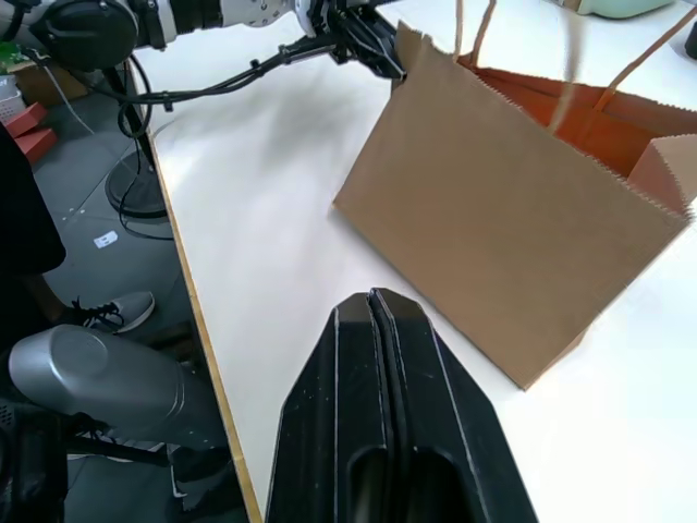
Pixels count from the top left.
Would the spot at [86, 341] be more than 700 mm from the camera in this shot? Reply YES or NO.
NO
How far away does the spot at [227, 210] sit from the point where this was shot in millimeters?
377 mm
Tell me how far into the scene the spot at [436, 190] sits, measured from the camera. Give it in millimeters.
263 mm
